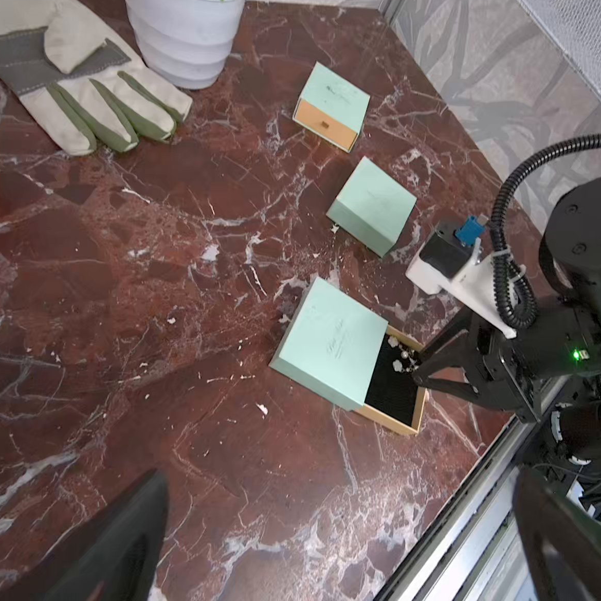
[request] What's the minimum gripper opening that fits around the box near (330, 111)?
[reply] Approximately 3.6 inches
